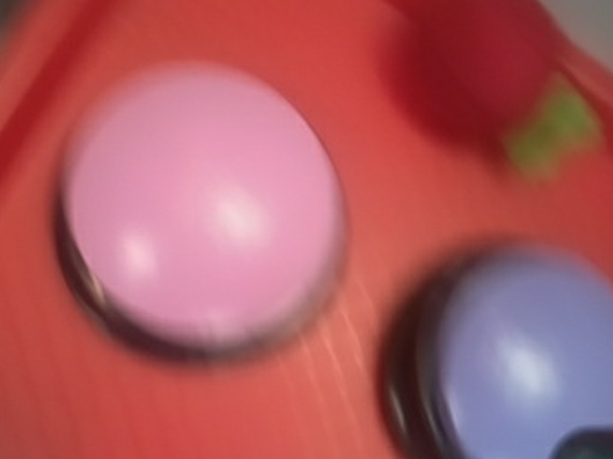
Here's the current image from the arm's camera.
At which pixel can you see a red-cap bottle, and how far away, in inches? I can't see the red-cap bottle here.
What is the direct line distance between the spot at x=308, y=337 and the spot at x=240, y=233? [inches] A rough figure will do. About 2 in
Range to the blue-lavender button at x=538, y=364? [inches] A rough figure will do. About 7 in
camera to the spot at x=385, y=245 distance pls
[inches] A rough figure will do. About 8 in
